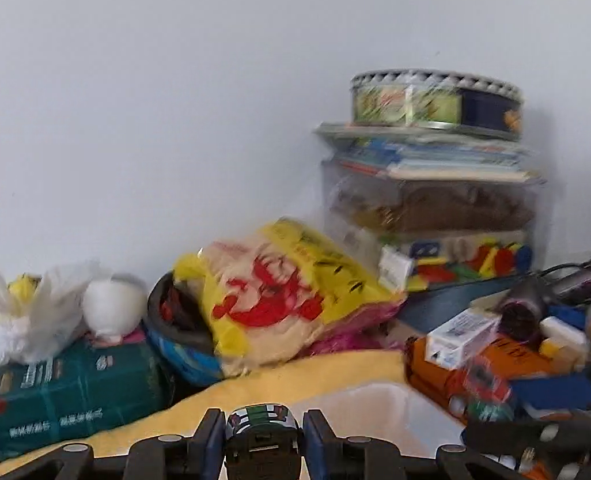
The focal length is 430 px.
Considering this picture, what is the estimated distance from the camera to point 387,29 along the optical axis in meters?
0.770

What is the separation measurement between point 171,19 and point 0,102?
290 mm

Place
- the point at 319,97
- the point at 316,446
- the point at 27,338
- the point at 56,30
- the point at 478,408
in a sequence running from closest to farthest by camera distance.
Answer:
the point at 316,446
the point at 478,408
the point at 27,338
the point at 56,30
the point at 319,97

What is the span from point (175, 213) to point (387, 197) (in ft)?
1.074

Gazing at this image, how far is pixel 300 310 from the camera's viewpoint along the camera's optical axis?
1.680 feet

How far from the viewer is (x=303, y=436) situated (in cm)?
12.7

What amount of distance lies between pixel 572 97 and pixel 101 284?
0.773 m

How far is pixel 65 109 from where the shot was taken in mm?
562

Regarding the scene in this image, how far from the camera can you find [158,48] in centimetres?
60.4

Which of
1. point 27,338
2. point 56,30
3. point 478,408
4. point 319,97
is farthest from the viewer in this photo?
point 319,97

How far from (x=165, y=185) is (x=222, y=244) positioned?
142 millimetres

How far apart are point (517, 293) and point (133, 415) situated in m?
0.558

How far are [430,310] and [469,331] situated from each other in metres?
0.135

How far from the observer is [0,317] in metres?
0.434

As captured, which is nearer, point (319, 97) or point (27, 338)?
point (27, 338)

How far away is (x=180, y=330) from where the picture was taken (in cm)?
54.8

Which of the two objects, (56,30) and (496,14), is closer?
(56,30)

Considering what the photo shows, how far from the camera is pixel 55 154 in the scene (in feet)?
1.864

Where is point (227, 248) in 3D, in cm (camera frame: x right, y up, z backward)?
(-9.4, -1.1, -59.0)

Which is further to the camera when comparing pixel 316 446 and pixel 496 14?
pixel 496 14

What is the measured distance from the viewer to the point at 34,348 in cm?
49.8

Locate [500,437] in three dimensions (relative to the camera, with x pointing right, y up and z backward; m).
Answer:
(0.087, -0.077, -0.150)

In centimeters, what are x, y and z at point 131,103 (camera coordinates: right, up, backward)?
(-24.3, 21.9, -60.5)
